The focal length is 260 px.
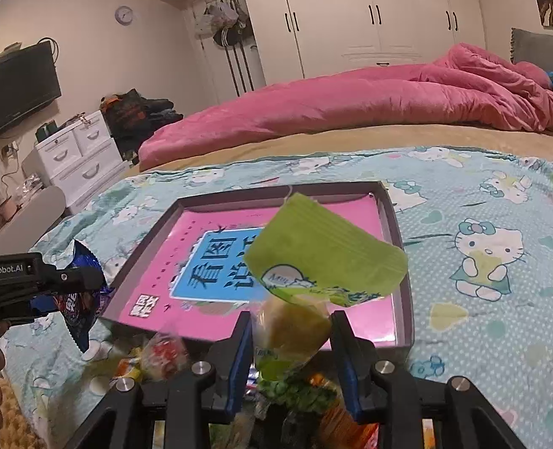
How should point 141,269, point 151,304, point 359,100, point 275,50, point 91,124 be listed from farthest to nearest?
1. point 275,50
2. point 91,124
3. point 359,100
4. point 141,269
5. point 151,304

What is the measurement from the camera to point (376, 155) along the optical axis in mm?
435

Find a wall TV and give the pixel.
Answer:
[6, 92]

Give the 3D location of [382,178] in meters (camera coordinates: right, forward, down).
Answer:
(0.158, 0.364, -0.072)

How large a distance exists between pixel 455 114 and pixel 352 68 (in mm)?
2018

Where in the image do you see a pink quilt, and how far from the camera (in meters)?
(360, 100), 0.590 meters

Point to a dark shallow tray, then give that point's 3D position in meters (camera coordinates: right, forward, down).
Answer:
[402, 294], at (0.100, 0.182, 0.054)

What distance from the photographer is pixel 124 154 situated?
1.528 metres

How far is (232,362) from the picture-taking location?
0.076 meters

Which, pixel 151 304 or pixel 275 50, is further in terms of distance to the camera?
pixel 275 50

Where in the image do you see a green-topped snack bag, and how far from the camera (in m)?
(318, 260), 0.080 m

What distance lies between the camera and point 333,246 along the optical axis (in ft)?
0.259

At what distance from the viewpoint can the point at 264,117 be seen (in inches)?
24.88

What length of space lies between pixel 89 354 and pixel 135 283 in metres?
0.110

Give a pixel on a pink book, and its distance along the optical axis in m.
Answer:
(196, 260), 0.300 m

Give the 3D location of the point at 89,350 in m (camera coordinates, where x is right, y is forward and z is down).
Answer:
(-0.218, 0.211, 0.134)

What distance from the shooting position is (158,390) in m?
0.064

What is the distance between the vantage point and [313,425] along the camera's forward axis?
0.344 feet

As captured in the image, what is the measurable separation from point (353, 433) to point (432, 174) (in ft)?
1.198

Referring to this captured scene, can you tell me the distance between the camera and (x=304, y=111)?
2.003ft

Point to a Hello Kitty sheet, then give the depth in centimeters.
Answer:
(487, 260), 19.5 centimeters

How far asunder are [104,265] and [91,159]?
1313mm

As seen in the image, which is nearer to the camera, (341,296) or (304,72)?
(341,296)
